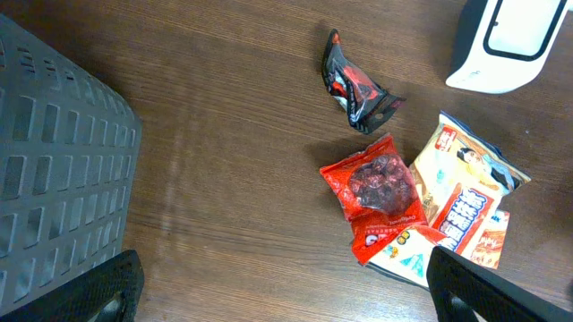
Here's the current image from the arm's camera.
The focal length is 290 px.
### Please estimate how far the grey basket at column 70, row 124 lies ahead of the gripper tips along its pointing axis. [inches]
about 5.4 inches

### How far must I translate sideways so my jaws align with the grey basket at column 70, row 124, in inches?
6.5 inches to the left

